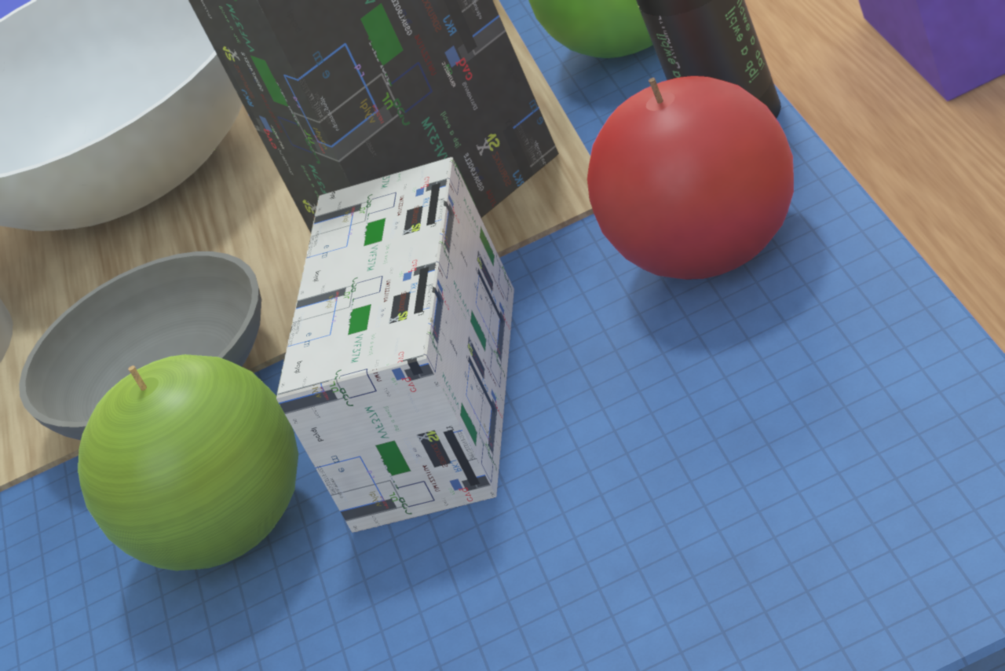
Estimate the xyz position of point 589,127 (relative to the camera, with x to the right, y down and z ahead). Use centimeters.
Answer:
(3.9, -9.3, 99.7)

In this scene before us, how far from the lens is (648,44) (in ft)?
3.328

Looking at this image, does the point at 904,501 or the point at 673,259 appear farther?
the point at 673,259

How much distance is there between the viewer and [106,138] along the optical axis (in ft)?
3.307

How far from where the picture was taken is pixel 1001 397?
76.1 cm

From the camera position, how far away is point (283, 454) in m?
0.826

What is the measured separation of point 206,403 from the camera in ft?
2.658

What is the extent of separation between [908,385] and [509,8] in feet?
1.321

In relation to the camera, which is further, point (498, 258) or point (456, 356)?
point (498, 258)

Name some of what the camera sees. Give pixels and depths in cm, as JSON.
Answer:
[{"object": "bowl", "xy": [95, 91], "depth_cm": 116.9}]

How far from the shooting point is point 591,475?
0.809m

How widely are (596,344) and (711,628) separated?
173mm

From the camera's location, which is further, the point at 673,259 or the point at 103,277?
the point at 103,277

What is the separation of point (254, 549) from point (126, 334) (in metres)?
0.172

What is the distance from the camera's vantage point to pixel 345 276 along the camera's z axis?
2.755 ft

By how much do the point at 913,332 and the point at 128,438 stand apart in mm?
288

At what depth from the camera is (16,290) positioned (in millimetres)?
1071

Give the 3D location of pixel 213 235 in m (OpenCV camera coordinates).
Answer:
(-0.136, -0.047, 1.042)
